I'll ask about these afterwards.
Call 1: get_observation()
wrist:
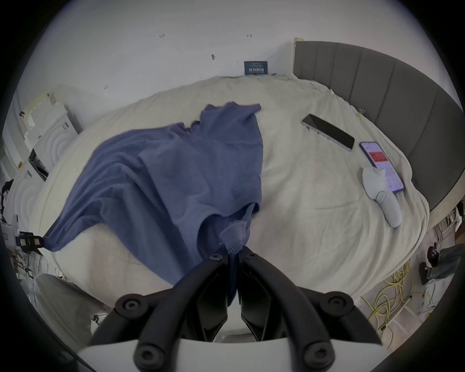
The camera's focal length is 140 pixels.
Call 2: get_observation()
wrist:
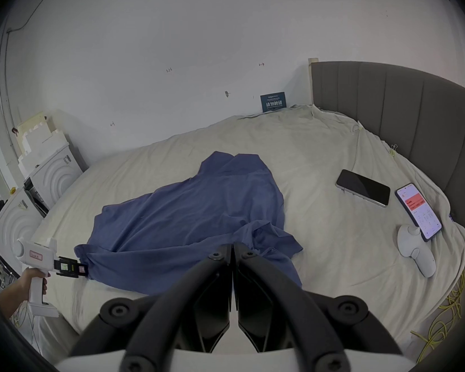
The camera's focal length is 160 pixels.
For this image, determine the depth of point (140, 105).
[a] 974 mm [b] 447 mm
[a]
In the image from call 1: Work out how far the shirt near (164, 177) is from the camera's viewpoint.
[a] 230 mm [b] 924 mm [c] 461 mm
[a]
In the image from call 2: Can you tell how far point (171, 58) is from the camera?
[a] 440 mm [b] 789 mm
[b]
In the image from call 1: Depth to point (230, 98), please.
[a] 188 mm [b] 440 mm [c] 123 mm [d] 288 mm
[b]
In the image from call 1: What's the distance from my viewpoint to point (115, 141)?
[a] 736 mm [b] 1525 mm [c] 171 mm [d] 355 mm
[d]
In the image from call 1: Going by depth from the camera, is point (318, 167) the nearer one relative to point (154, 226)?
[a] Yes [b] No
[b]
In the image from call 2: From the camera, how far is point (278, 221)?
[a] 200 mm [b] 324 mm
[b]
